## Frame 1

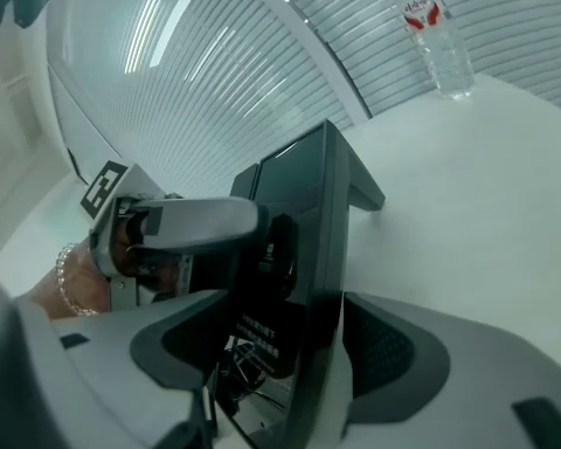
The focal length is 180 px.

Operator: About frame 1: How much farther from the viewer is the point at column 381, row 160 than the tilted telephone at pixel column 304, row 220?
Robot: Looks like 11.0 centimetres.
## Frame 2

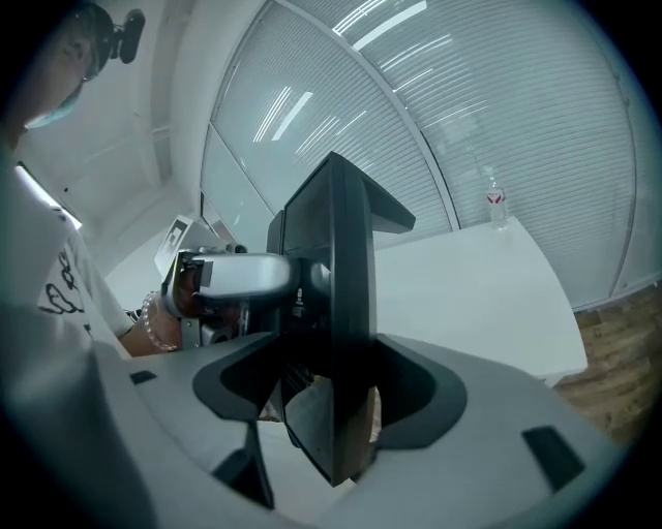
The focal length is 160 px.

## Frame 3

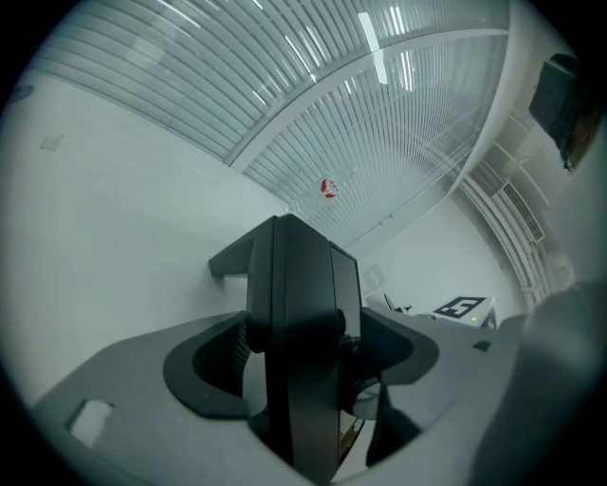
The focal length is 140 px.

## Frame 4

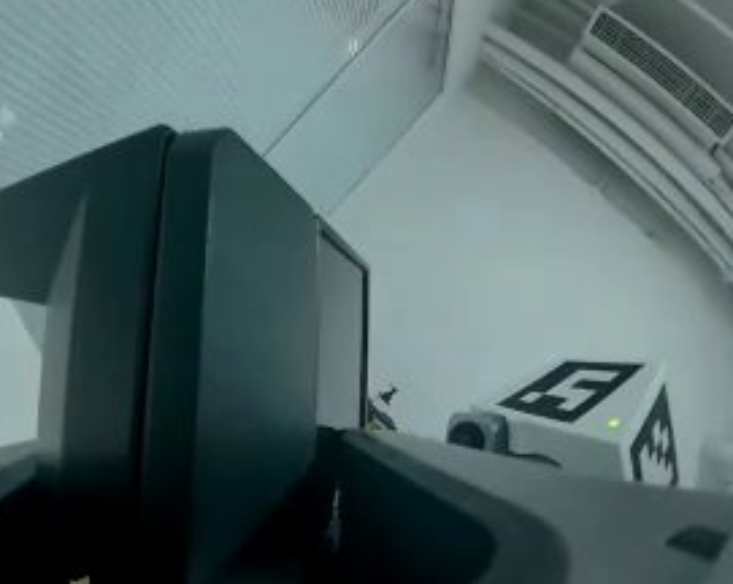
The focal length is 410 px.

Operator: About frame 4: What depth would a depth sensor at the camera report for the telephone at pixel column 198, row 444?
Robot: It's 7.4 centimetres away.
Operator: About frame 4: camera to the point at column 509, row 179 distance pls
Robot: Around 255.1 centimetres.
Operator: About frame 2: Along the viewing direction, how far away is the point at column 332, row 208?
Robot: Around 9.5 centimetres.
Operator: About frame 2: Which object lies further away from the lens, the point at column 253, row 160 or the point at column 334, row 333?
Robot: Farther: the point at column 253, row 160
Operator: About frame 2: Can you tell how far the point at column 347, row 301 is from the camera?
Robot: The point at column 347, row 301 sits about 8.8 centimetres away.
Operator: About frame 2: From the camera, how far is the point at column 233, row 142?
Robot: The point at column 233, row 142 sits about 92.3 centimetres away.
